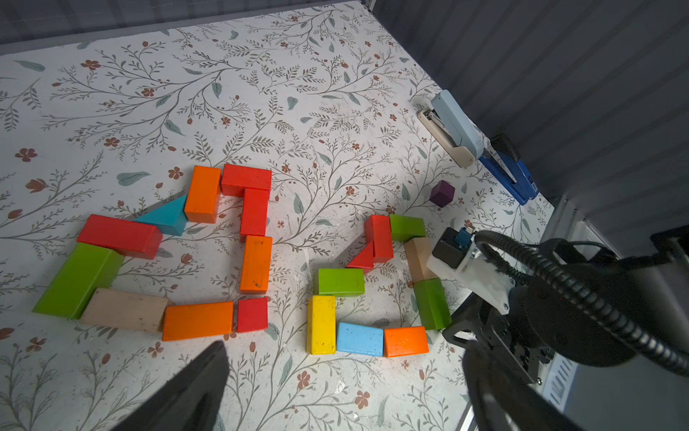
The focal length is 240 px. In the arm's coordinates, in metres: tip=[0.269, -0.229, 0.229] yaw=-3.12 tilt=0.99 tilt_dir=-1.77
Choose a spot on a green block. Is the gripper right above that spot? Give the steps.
Green block: pixel (338, 282)
Going straight down, the gripper lands at: (284, 352)
Offset right in the picture ≈ 0.054 m
Offset up in the picture ≈ 0.072 m
Picture right, in the arm's axes = (cos(yaw), sin(yaw)) = (cos(-3.12), sin(-3.12)) = (-1.000, -0.022)
Picture up, in the arm's axes = (-sin(yaw), cos(yaw)) = (0.022, -1.000)
Move = offset right × picture right + offset up × picture up = 0.054 × (-1.000, -0.022) + 0.072 × (0.022, -1.000) = (-0.052, -0.073) m
Target = tip + move = (0.269, -0.229) + (-0.052, -0.073) = (0.217, -0.302) m
Length of the move = √((-0.052)² + (-0.073)²) = 0.090 m
Lined up (within 0.02 m)? 0.090 ≥ 0.02, so no
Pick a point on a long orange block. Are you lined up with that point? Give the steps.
Long orange block: pixel (204, 189)
Going straight down, the gripper lands at: (284, 352)
Offset right in the picture ≈ -0.116 m
Offset up in the picture ≈ 0.162 m
Picture right, in the arm's axes = (cos(yaw), sin(yaw)) = (cos(-3.12), sin(-3.12)) = (-1.000, -0.022)
Picture up, in the arm's axes = (-sin(yaw), cos(yaw)) = (0.022, -1.000)
Move = offset right × picture right + offset up × picture up = -0.116 × (-1.000, -0.022) + 0.162 × (0.022, -1.000) = (0.120, -0.159) m
Target = tip + move = (0.269, -0.229) + (0.120, -0.159) = (0.389, -0.388) m
Length of the move = √(0.120² + (-0.159)²) = 0.199 m
Lined up (within 0.02 m)? 0.199 ≥ 0.02, so no
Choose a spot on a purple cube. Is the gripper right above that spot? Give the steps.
Purple cube: pixel (443, 190)
Going straight down, the gripper lands at: (284, 352)
Offset right in the picture ≈ 0.243 m
Offset up in the picture ≈ 0.233 m
Picture right, in the arm's axes = (cos(yaw), sin(yaw)) = (cos(-3.12), sin(-3.12)) = (-1.000, -0.022)
Picture up, in the arm's axes = (-sin(yaw), cos(yaw)) = (0.022, -1.000)
Move = offset right × picture right + offset up × picture up = 0.243 × (-1.000, -0.022) + 0.233 × (0.022, -1.000) = (-0.238, -0.238) m
Target = tip + move = (0.269, -0.229) + (-0.238, -0.238) = (0.031, -0.467) m
Length of the move = √((-0.238)² + (-0.238)²) = 0.337 m
Lined up (within 0.02 m)? 0.337 ≥ 0.02, so no
